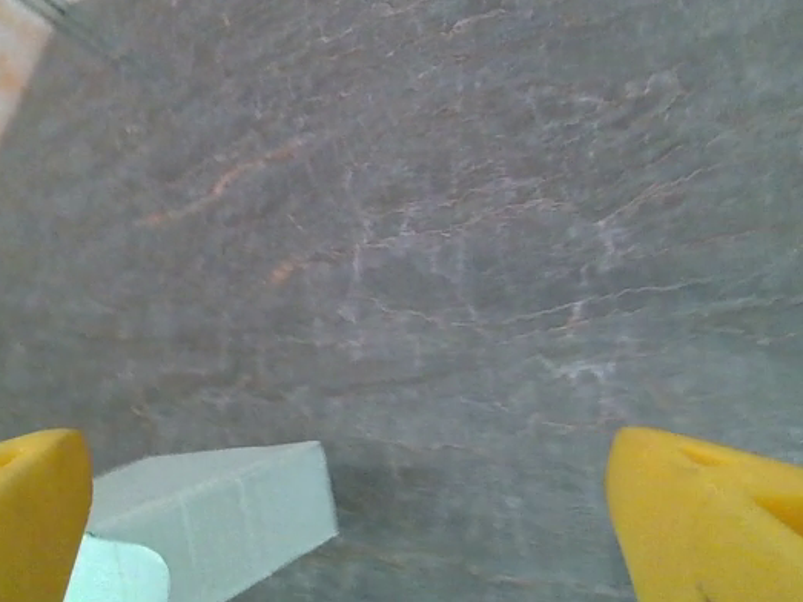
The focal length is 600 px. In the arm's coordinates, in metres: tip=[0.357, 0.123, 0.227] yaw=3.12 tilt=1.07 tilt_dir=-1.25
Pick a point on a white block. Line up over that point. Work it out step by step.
White block: pixel (228, 513)
Spot straight below the gripper: (609, 528)
Gap right in the image ≈ -0.113 m
Gap up in the image ≈ 0.004 m
Image right, in the arm's axes = (cos(yaw), sin(yaw)) = (cos(3.12), sin(3.12)) = (-1.000, 0.022)
Image up, in the arm's axes = (-sin(yaw), cos(yaw)) = (-0.022, -1.000)
Move = gap right × image right + gap up × image up = -0.113 × (-1.000, 0.022) + 0.004 × (-0.022, -1.000) = (0.113, -0.006) m
Goal = tip + move = (0.357, 0.123) + (0.113, -0.006) = (0.470, 0.117) m
Length of the move = √(0.113² + (-0.006)²) = 0.113 m
Already lined up (within 0.02 m)? 0.113 ≥ 0.02, so no
